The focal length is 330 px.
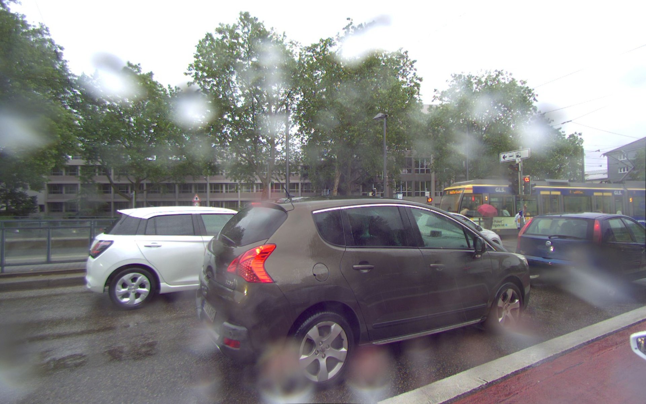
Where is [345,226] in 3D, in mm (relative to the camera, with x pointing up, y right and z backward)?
(-191, 182, -3027)

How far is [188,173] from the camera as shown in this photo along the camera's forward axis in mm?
59591

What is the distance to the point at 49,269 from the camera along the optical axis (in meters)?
6.64

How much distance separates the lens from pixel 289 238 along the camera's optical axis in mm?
2735

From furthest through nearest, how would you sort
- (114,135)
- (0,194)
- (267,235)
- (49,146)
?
(0,194)
(114,135)
(49,146)
(267,235)

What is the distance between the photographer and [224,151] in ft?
127

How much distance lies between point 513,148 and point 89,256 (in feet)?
56.5

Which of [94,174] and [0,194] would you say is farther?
[94,174]

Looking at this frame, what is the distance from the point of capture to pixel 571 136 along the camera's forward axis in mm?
68155

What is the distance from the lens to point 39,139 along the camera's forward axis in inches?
964

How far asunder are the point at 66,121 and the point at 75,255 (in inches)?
1151

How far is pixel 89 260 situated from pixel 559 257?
301 inches

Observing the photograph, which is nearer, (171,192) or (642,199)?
(642,199)

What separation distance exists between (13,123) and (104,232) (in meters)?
27.7

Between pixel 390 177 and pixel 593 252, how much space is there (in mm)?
45259

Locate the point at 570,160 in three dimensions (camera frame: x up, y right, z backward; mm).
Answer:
(8620, 49799, -67298)

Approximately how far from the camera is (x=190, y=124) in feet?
119

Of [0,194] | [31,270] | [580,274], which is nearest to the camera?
[580,274]

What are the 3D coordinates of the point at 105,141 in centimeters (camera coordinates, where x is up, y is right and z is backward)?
(776, -2833, -4268)

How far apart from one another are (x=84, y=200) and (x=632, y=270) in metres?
65.9

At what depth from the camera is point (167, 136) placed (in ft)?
155

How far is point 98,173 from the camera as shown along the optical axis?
191ft

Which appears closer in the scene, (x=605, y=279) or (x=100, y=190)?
(x=605, y=279)
